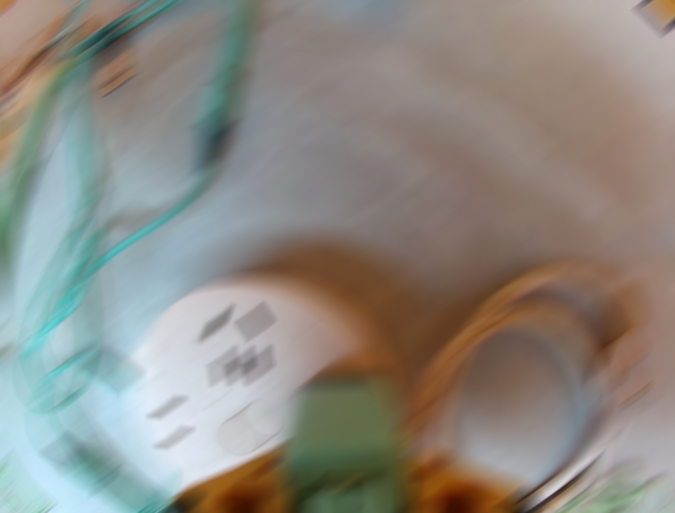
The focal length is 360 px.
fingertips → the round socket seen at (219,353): 5.4 centimeters
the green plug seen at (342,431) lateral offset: 0.4 centimeters left
